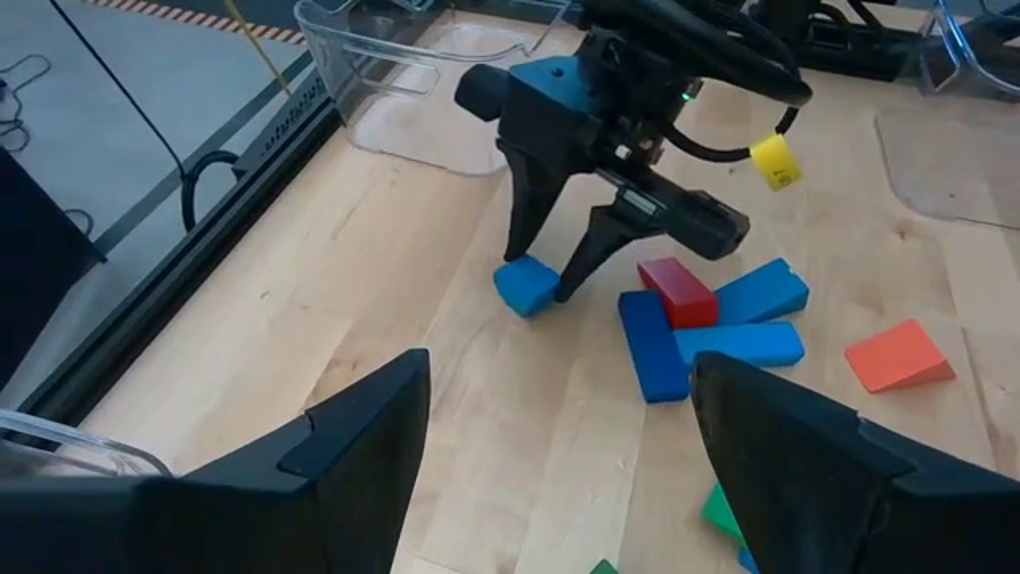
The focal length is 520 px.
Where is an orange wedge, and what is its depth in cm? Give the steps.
Pixel: (898, 354)
Opposite edges: (883, 330), (909, 386)
Apparent size = √((909 − 883)² + (386 − 330)²) = 62 px
Actual size ≈ 3.5 cm
Depth = focal length × actual size ÷ apparent size = 520 × 3.5 ÷ 62 = 29.4 cm
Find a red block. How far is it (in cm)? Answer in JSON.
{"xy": [678, 294], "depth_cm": 32.2}
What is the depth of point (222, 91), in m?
2.115
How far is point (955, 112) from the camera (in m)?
0.479
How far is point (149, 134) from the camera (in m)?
1.960
